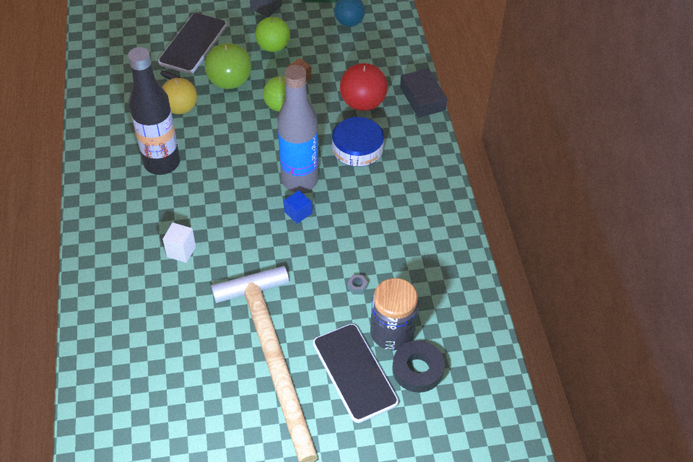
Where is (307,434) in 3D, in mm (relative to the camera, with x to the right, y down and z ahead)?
(-50, 265, 1232)

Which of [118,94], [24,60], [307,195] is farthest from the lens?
[24,60]

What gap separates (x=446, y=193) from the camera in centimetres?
150.9

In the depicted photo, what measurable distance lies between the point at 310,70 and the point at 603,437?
103.1cm

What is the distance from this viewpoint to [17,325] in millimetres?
2369

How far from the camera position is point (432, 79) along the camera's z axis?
162.2 centimetres

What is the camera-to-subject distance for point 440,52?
9.825 ft

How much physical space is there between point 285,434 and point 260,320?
0.550 feet

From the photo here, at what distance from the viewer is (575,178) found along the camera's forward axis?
6.655 ft

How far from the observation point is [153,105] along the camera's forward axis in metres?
1.409

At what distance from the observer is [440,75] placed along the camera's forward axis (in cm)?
293.1

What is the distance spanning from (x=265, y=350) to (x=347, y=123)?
1.425 ft

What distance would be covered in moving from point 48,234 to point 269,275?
1.356 m

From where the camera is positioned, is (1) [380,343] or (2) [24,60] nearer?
(1) [380,343]

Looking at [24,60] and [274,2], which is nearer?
[274,2]

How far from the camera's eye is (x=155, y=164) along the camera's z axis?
150.5 cm

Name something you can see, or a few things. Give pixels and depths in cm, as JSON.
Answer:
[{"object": "nut", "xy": [357, 280], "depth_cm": 139.8}, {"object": "ball", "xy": [349, 12], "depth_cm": 170.3}]

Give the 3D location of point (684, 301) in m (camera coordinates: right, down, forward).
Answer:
(0.565, 0.118, 1.581)
